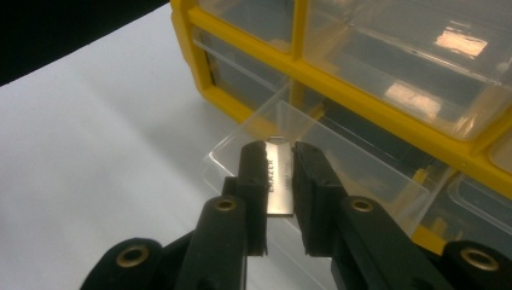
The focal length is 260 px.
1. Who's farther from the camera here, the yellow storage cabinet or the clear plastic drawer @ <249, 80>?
The clear plastic drawer
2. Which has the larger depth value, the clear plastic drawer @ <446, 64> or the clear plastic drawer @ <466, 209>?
The clear plastic drawer @ <466, 209>
